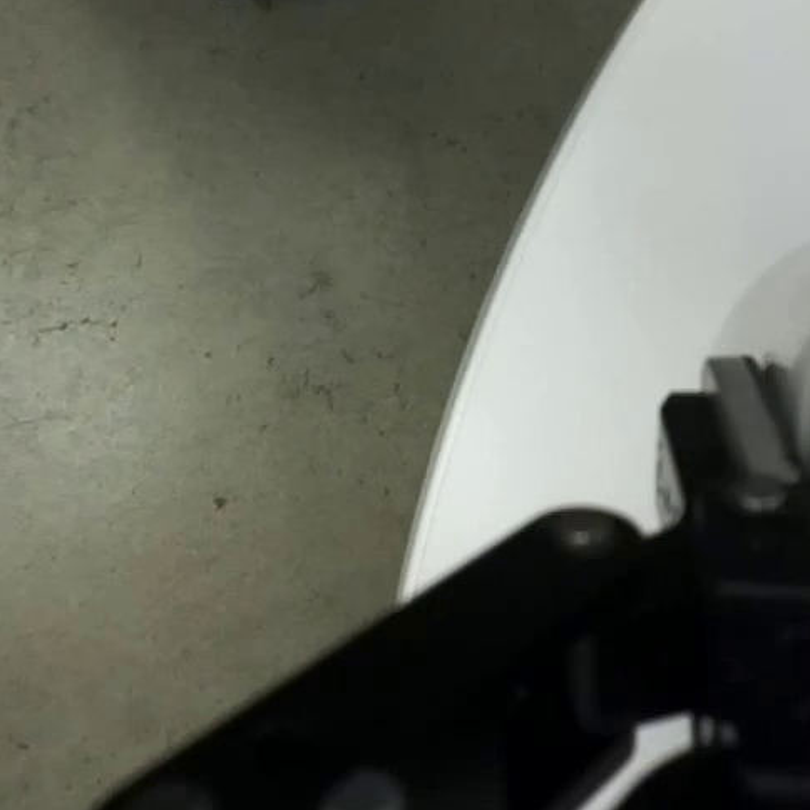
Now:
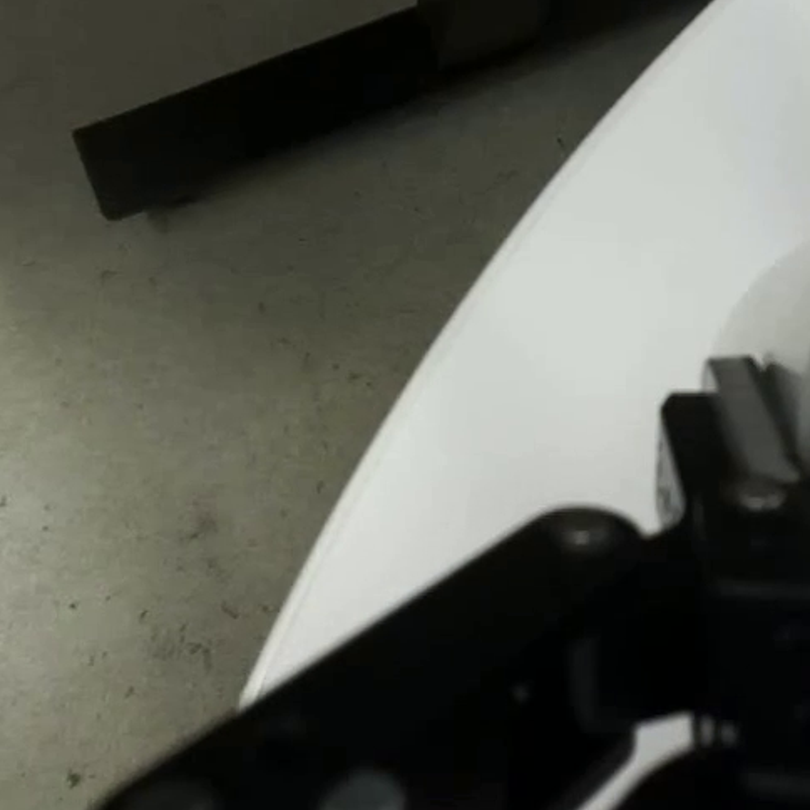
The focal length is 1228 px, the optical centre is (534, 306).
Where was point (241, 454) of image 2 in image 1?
[350, 217]
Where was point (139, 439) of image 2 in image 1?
[256, 205]
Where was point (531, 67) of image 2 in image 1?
out of view
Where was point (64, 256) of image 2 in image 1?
[175, 35]
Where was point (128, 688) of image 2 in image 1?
[261, 426]
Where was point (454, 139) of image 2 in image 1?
out of view
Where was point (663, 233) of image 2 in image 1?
out of view
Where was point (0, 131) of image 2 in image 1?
out of view
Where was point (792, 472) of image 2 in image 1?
on the gripper
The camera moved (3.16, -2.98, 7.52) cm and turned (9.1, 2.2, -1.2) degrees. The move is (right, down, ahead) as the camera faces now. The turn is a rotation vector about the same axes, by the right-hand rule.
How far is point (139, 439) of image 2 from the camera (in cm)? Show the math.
Match in image 1: (256, 205)
Lens distortion: small
Without the rotation = (256, 205) rotated by (-9.1, -2.2, 1.2) degrees = (206, 394)
Shift in x = 206 - 139 = 67 px
Pixels from centre = 206 - 534 = -328 px
Depth = (focal length * move right - pixels from centre * move ahead) / shift = (1228 * 3.16 - (-328) * 7.52) / 67 = (3880.48 - (-2466.56)) / 67 = 6347.04 / 67 = 94.7 cm
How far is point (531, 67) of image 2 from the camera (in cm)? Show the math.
Match in image 1: out of view, so can't triangulate
Depth: about 103.2 cm
